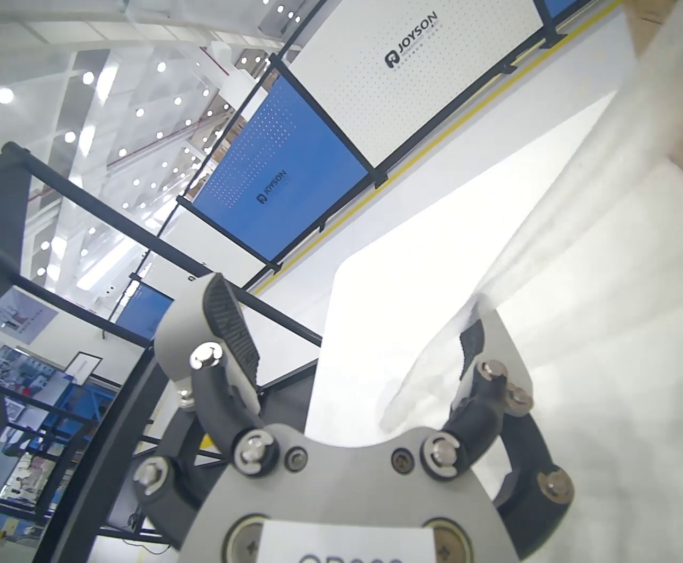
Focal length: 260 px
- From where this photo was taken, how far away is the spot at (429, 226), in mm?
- It's about 327mm away.
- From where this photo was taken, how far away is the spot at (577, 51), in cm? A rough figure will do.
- 127cm, roughly.
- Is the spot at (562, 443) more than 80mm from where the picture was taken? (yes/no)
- yes
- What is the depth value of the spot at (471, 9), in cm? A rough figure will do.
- About 143cm.
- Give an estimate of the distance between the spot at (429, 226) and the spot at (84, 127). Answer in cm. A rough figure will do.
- I'd say 607cm.
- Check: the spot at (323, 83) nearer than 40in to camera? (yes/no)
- no
